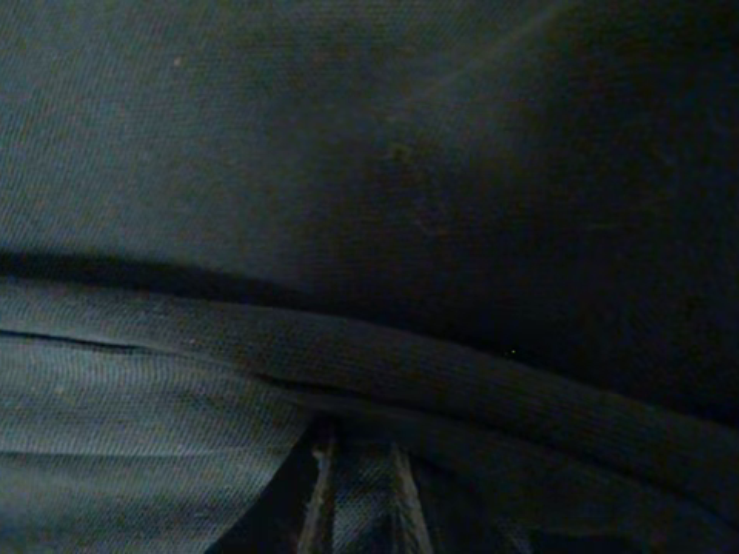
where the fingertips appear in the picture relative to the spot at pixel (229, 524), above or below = Above.
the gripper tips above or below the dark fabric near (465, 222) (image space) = Below.
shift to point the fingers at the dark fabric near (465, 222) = 18 millimetres right, 42 millimetres up.
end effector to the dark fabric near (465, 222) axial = 14 millimetres.
